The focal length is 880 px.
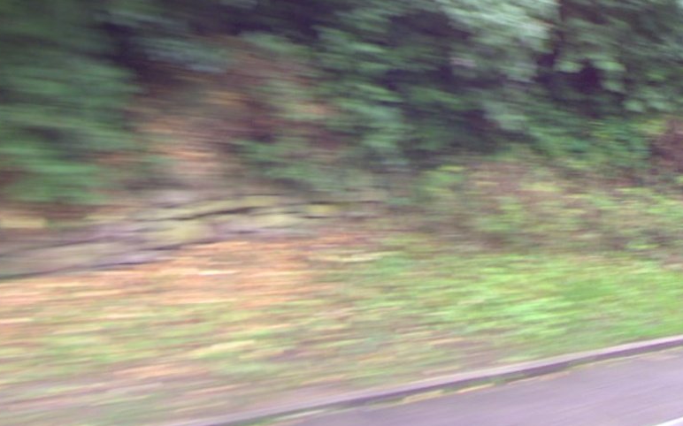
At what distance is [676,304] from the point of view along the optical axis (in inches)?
289

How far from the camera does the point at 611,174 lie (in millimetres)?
9386

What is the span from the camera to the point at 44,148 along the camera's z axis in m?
6.43

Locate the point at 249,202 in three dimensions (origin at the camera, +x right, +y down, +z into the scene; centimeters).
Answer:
(-79, -9, 759)

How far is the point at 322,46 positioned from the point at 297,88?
64 centimetres

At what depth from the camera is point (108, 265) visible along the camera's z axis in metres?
6.78

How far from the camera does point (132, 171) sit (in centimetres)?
705

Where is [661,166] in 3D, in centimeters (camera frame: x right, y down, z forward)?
(366, -51, 989)

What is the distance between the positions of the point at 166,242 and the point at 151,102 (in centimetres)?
131

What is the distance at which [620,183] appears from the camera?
31.1ft

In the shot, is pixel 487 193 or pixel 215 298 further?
pixel 487 193

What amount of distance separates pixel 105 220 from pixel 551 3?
4.49m

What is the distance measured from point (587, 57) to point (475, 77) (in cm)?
166

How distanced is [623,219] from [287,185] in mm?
3703

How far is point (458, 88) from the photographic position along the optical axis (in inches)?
349

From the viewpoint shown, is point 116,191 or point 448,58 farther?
point 448,58

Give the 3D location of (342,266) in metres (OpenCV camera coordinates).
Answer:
(0.01, 0.42, 7.23)

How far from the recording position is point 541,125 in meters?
9.18

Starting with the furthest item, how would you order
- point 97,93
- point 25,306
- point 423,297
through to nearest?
point 97,93, point 423,297, point 25,306

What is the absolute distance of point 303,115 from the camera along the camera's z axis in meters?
7.51

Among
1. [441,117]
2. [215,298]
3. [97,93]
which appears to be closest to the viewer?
[215,298]

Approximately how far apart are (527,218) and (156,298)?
13.5 ft

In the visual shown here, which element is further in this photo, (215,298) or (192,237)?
(192,237)
